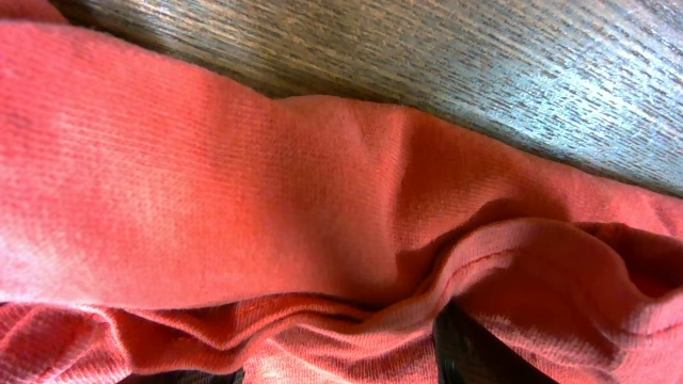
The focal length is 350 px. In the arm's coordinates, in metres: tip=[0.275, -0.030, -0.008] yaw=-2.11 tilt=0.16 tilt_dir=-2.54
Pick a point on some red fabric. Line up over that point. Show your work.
Red fabric: at (250, 230)
Going straight down, the gripper lands at: (338, 315)
Error right in the image ≈ -0.018 m
Error up in the image ≈ 0.037 m
Image right, in the arm's axes = (cos(yaw), sin(yaw)) = (cos(-2.11), sin(-2.11)) = (-0.513, -0.858)
Image up, in the arm's axes = (-sin(yaw), cos(yaw)) = (0.858, -0.513)
Move = error right * image right + error up * image up = -0.018 * (-0.513, -0.858) + 0.037 * (0.858, -0.513) = (0.041, -0.004) m
New position = tip + move = (0.275, -0.030) + (0.041, -0.004) = (0.316, -0.034) m
Length of the move = sqrt(0.041^2 + (-0.004)^2) = 0.041 m
Lined up before moving (within 0.02 m)? 0.041 >= 0.02, so no
